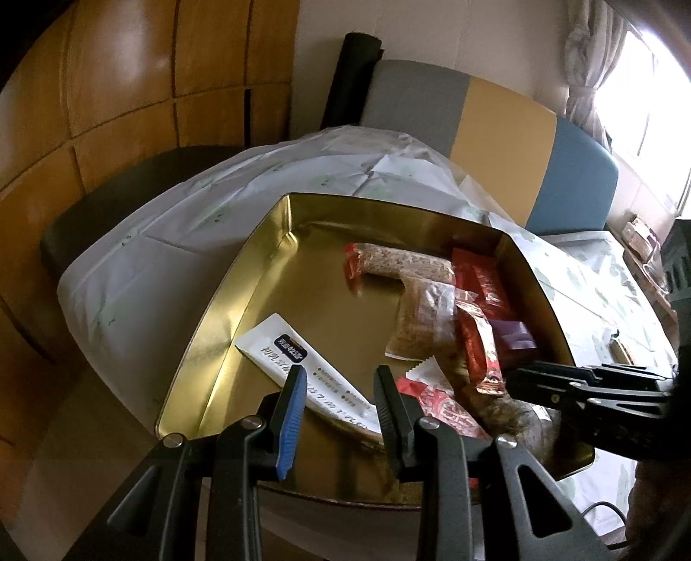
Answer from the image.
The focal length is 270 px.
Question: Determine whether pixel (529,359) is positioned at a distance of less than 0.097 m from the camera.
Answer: Nope

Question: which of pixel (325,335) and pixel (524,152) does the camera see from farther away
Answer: pixel (524,152)

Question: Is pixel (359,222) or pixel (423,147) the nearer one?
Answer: pixel (359,222)

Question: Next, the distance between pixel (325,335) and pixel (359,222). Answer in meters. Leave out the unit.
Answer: 0.153

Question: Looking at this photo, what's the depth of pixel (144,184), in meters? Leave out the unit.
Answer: 0.461

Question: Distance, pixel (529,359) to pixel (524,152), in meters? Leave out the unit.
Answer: 0.938

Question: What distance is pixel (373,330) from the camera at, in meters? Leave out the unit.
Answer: 0.220

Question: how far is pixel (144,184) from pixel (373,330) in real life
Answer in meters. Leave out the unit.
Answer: 0.627

